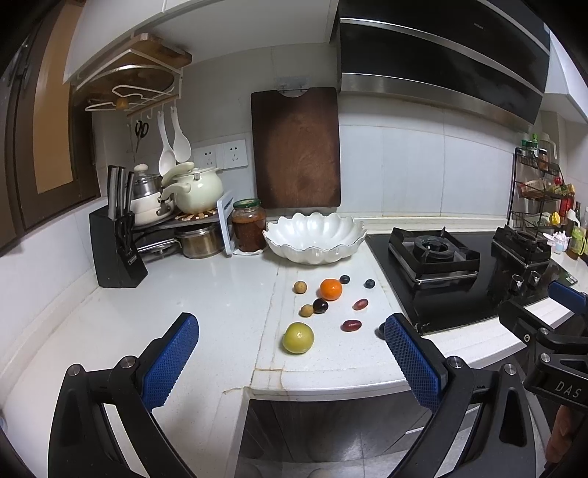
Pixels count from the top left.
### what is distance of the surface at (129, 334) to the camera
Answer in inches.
14.0 inches.

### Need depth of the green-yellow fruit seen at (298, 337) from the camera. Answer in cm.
30.7 centimetres.

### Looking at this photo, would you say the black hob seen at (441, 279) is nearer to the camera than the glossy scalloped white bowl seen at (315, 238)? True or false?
True.

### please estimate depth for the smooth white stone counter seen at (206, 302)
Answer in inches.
18.1 inches.

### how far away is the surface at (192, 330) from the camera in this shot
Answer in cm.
10.2 centimetres.

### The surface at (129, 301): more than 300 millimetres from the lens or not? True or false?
True.

